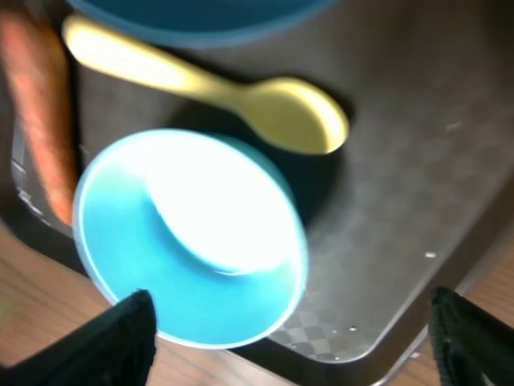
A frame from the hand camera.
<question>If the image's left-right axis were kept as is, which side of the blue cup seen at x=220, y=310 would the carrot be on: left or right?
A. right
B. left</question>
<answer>B. left</answer>
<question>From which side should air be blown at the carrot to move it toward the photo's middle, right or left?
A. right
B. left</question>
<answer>B. left</answer>
